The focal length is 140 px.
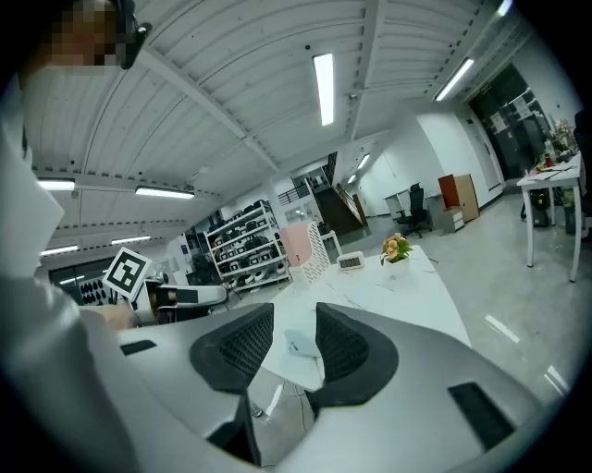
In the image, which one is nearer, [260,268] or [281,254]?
[281,254]

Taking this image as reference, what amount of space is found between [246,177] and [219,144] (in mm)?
1480

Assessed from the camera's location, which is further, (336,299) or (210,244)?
(210,244)

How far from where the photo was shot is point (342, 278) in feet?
2.000

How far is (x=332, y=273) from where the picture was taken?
71.0 cm

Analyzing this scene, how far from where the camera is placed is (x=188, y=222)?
4.037 metres

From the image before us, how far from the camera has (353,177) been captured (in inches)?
184.44

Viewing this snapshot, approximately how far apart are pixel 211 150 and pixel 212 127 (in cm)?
48.3

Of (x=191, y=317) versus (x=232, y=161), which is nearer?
(x=191, y=317)

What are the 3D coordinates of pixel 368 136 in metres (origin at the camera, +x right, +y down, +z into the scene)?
(1.901, -2.522, 2.920)

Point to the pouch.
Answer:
[301,344]

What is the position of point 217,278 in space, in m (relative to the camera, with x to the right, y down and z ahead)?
(-2.267, 1.318, 3.718)

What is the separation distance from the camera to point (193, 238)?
466.6 centimetres

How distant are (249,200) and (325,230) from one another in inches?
101.46

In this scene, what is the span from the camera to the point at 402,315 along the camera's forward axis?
254mm

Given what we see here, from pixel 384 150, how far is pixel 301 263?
176.38 inches

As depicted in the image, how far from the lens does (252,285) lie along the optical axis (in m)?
3.235

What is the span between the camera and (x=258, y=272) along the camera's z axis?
3402 millimetres
